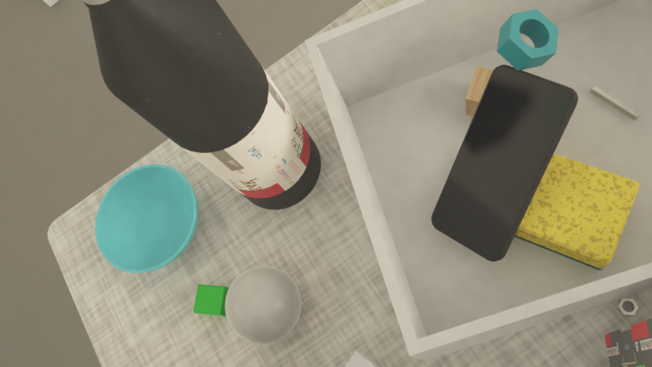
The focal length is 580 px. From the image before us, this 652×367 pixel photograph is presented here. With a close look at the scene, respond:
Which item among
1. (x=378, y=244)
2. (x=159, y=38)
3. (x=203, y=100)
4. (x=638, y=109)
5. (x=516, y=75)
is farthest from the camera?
(x=638, y=109)

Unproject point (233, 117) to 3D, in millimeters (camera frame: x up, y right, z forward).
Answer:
(45, -63, 392)

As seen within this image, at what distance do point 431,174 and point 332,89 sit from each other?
0.451 ft

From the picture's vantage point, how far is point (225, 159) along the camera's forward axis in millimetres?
435

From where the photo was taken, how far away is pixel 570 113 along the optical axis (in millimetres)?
424

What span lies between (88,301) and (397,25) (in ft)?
1.326

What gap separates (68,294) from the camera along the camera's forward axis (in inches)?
59.11

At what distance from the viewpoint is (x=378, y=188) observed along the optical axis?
0.542m

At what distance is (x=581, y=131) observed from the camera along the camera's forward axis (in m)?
0.512

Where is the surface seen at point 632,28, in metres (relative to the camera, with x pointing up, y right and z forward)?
(0.142, 0.282, 0.530)

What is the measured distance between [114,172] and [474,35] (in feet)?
4.220

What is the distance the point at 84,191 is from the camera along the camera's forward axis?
1.590 metres

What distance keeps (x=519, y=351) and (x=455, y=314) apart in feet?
0.187

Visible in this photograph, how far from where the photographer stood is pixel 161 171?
57.8 centimetres

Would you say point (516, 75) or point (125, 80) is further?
point (516, 75)

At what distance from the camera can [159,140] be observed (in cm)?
158.3

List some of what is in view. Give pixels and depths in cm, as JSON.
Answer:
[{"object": "ball", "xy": [263, 304], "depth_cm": 47.0}, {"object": "bowl", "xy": [146, 218], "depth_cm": 59.2}, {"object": "nut", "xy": [535, 31], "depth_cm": 45.0}]

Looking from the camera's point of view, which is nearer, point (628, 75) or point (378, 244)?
point (378, 244)
